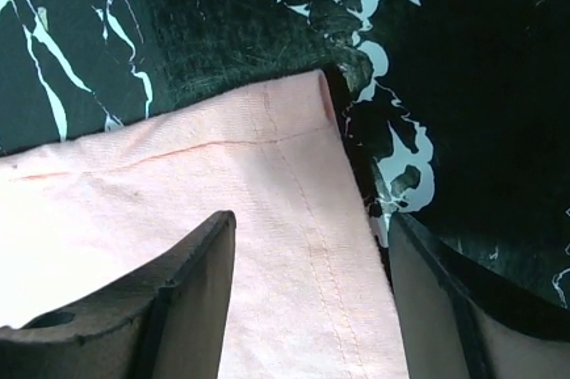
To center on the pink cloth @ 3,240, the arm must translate left.
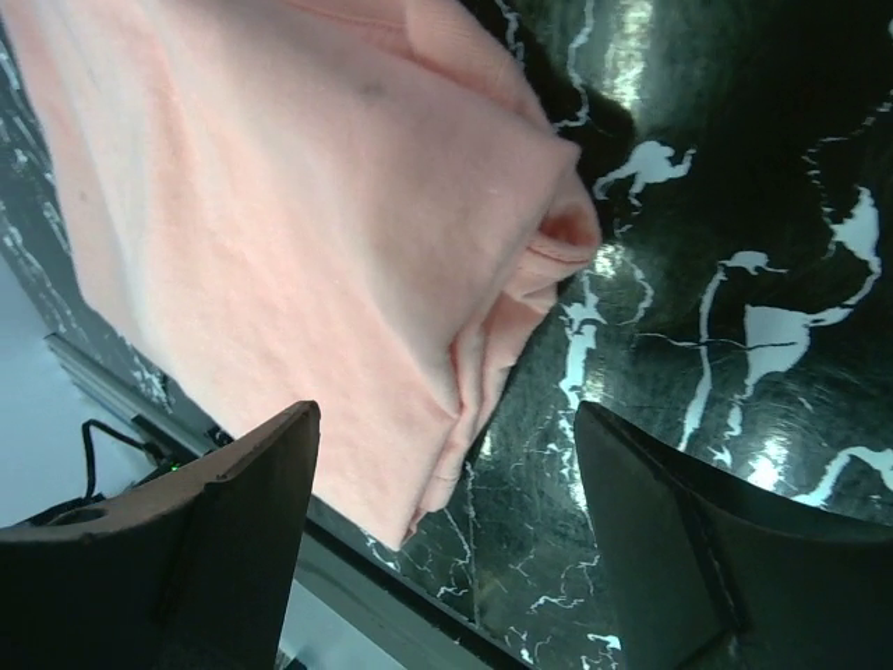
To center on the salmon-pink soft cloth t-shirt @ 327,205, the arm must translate left.
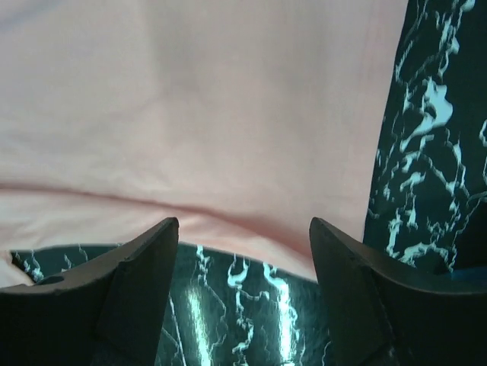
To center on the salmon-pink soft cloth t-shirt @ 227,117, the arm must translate left.
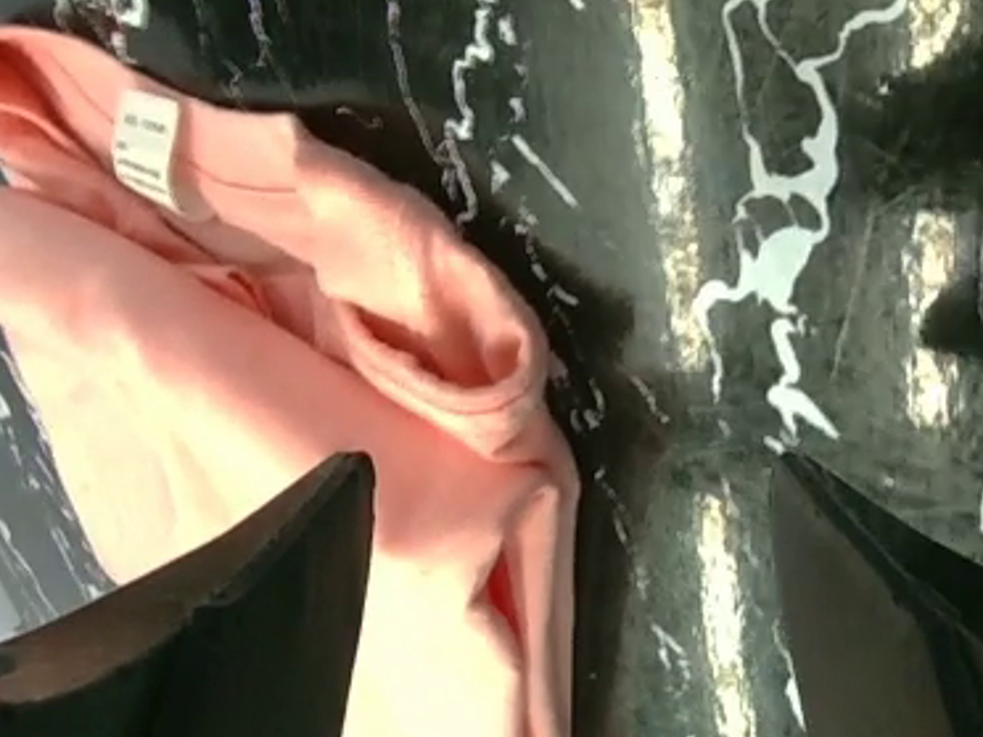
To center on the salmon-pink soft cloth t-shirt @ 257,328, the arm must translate left.
